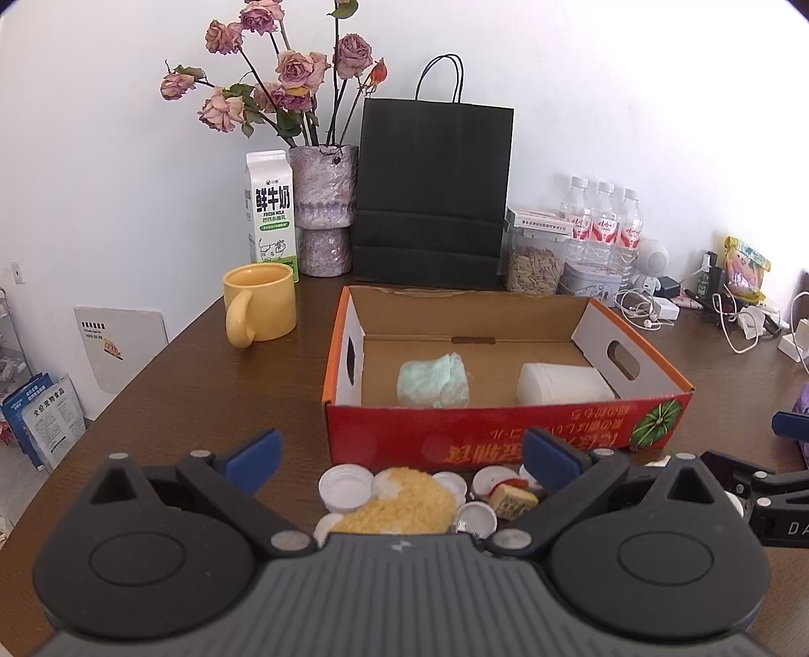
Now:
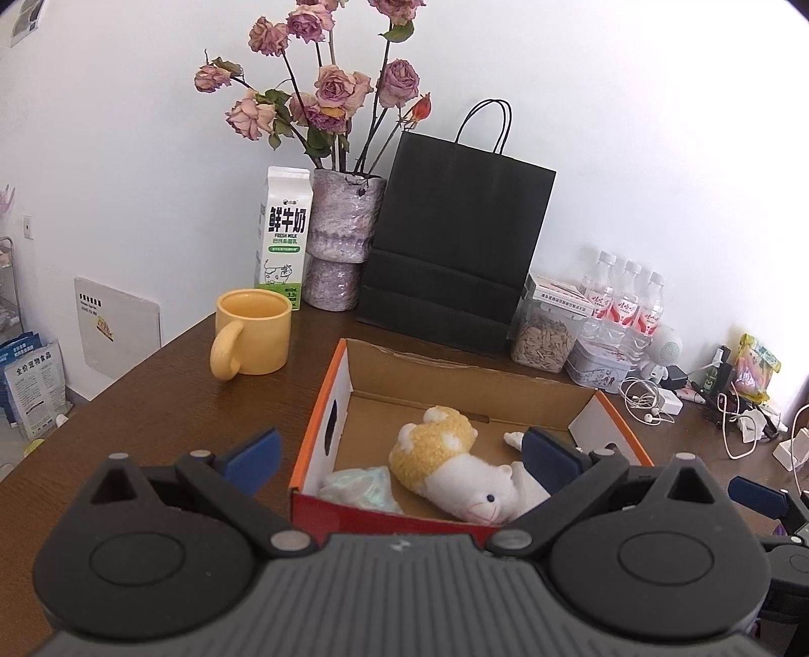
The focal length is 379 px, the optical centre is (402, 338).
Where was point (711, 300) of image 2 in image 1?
[688, 208]
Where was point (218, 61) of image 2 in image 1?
[179, 69]
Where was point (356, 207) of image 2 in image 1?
[335, 175]
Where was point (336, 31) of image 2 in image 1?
[287, 19]
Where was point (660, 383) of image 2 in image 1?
[654, 293]
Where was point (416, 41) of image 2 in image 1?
[360, 15]
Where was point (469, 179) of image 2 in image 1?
[435, 130]
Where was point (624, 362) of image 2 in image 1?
[614, 276]
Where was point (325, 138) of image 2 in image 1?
[294, 119]
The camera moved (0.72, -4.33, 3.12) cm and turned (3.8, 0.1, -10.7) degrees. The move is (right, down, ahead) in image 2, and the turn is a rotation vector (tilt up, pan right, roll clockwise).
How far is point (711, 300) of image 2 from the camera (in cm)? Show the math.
Match in image 1: (688, 208)
Lens distortion: too large to triangulate
Depth by eye: about 63.1 cm
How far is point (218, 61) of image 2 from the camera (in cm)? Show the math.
Match in image 1: (179, 69)
Lens distortion: too large to triangulate
Depth by eye: about 43.8 cm
